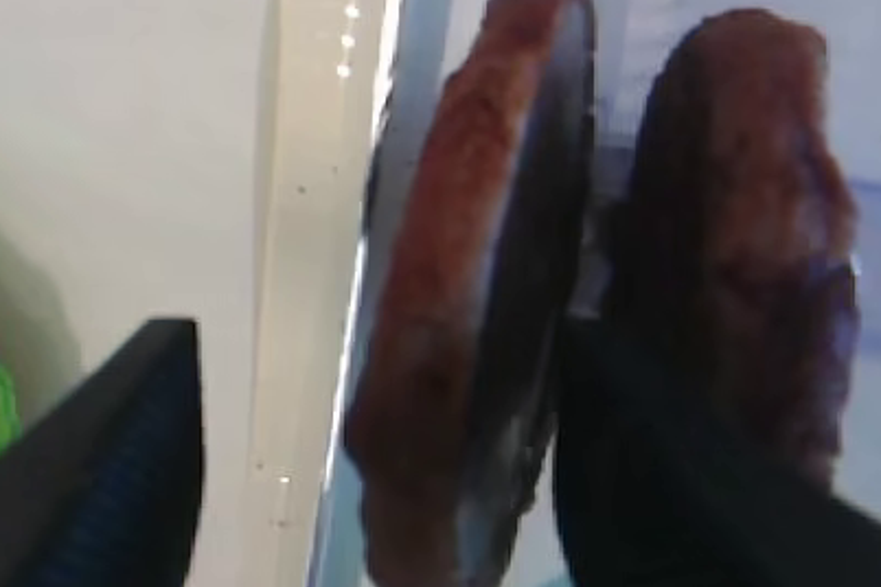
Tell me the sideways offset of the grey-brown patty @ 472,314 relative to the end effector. right 1 centimetre
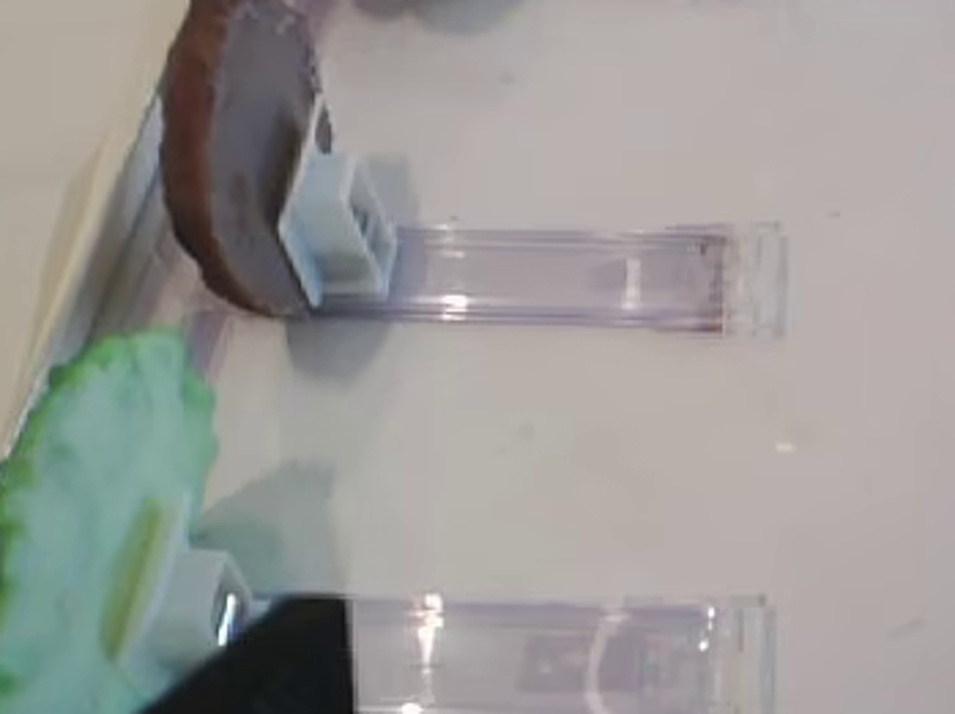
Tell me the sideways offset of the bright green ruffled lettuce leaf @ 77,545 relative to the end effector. left 12 centimetres
